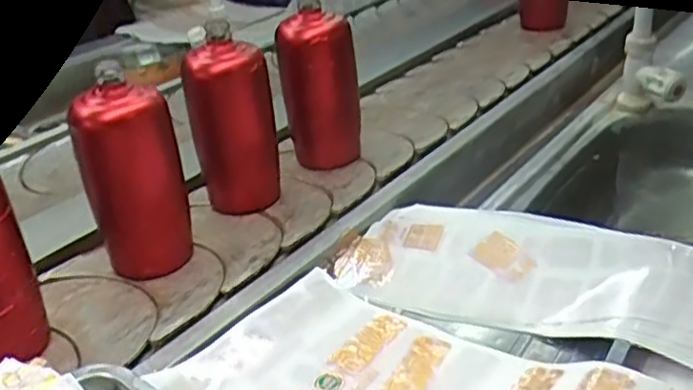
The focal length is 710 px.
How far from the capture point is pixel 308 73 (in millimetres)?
788

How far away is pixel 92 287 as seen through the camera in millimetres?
648

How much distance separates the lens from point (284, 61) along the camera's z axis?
2.623ft

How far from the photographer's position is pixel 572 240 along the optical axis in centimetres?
61.0

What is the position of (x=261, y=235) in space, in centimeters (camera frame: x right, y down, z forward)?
(-8.4, 4.0, 70.1)

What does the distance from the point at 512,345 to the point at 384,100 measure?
56.4 cm

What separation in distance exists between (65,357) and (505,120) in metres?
0.580

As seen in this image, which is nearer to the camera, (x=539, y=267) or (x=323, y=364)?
(x=323, y=364)

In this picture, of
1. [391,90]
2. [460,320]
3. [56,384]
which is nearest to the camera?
[56,384]

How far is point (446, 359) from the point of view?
0.523 meters

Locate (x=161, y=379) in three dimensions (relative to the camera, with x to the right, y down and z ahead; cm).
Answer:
(-13.1, 13.0, 50.4)

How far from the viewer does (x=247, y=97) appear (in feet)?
2.325

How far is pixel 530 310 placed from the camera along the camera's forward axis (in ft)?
1.848

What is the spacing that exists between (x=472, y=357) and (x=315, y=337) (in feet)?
0.406

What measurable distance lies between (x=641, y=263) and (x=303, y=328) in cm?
27.2

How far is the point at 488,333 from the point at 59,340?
1.135ft

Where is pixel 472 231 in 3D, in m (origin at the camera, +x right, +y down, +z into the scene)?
(0.116, 0.034, 0.657)

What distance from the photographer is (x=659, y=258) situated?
56.1cm

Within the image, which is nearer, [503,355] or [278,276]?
[503,355]

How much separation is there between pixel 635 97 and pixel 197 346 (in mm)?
726

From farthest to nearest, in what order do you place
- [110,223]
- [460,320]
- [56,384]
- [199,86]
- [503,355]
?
1. [199,86]
2. [110,223]
3. [460,320]
4. [503,355]
5. [56,384]

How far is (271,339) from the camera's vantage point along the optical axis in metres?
0.555

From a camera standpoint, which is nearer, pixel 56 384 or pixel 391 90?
pixel 56 384
